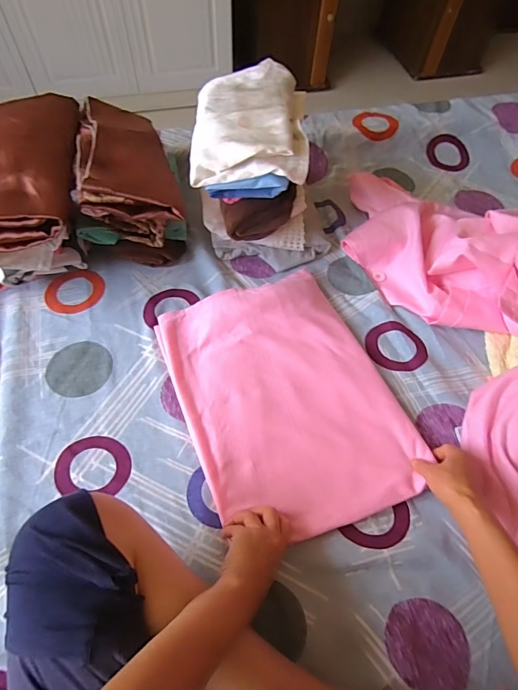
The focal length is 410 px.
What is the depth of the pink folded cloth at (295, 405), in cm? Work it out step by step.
Opposite edges: (233, 289), (320, 535)
True size ≈ 36.9 cm
Size in pixels = √((320 - 233)² + (535 - 289)²) = 261 px
Depth = focal length × true size / size in pixels = 410 × 36.9 / 261 = 58.0 cm
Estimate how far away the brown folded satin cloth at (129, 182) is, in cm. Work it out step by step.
Opposite edges: (98, 99), (99, 245)
True size ≈ 24.1 cm
Size in pixels = √((99 - 98)² + (245 - 99)²) = 146 px
Depth = focal length × true size / size in pixels = 410 × 24.1 / 146 = 67.7 cm
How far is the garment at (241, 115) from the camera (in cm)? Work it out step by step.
Opposite edges: (249, 67), (249, 179)
True size ≈ 17.2 cm
Size in pixels = 179 - 67 = 112 px
Depth = focal length × true size / size in pixels = 410 × 17.2 / 112 = 63.0 cm
